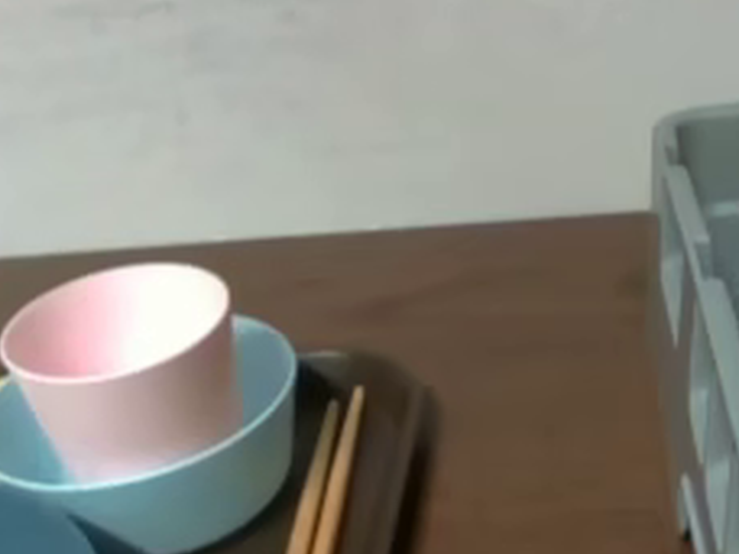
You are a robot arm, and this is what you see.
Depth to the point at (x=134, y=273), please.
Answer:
approximately 15.6 in
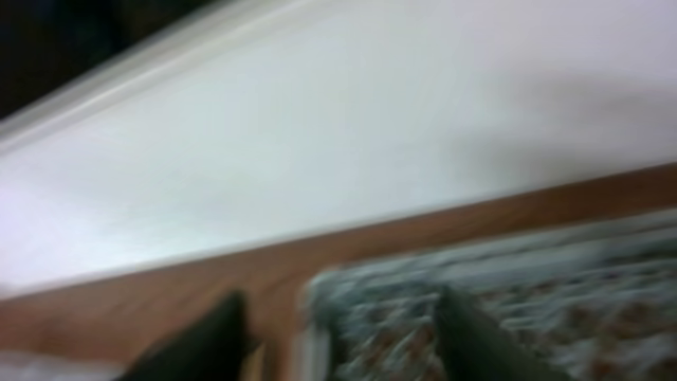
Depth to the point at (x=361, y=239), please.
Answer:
approximately 22.1 in
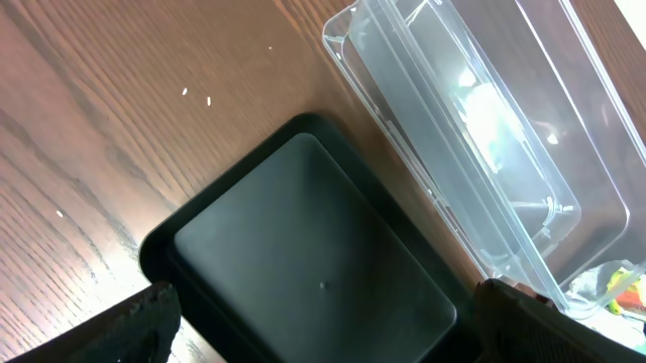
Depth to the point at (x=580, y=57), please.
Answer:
approximately 15.0 in
